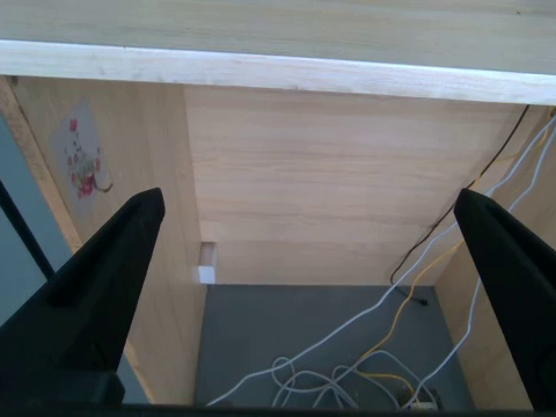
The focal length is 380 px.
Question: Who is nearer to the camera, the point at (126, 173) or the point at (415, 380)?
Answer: point at (126, 173)

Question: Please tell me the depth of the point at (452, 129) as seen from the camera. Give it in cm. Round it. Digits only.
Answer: 78

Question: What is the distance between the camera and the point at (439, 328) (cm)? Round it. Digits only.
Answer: 110

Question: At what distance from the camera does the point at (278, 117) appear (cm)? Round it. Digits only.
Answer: 74

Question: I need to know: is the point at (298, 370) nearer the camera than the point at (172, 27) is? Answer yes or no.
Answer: No

